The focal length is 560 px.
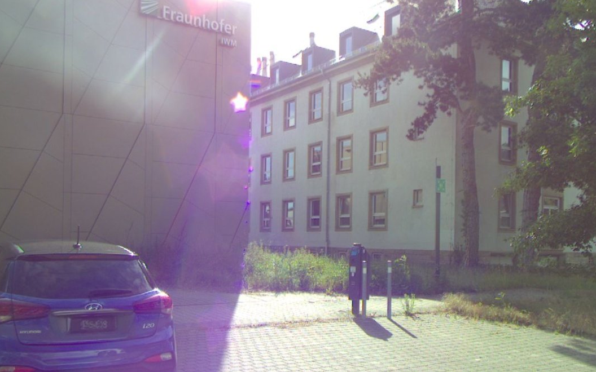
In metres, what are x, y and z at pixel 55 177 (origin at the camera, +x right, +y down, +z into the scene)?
(-7.68, -0.27, 17.05)

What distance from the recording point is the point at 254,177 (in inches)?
1697

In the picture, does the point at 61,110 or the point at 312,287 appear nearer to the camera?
the point at 312,287

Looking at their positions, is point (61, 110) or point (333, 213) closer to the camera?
point (61, 110)

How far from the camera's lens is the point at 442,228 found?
93.6 ft

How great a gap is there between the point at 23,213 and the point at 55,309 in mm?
13805

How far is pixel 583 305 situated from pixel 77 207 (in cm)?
1429

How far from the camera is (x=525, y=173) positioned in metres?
13.2

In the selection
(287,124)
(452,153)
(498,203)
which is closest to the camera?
(452,153)

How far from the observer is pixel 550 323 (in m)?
10.6

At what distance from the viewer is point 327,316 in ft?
34.1

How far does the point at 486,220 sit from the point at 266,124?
20.2m

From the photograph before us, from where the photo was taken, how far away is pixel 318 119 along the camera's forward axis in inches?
1463

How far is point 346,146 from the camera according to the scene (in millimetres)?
36933

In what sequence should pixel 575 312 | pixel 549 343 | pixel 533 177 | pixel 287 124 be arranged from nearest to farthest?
pixel 549 343
pixel 575 312
pixel 533 177
pixel 287 124

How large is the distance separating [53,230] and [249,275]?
22.0 feet

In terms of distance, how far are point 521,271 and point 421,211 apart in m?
10.0

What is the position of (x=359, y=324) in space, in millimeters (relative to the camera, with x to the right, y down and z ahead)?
(1062, 2338, 9743)

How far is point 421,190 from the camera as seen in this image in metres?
29.8

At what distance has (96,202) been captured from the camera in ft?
58.3

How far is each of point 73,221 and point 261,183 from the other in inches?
998

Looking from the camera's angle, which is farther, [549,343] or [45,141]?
[45,141]

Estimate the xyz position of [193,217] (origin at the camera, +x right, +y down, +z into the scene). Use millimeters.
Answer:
(-3792, 1098, 19810)
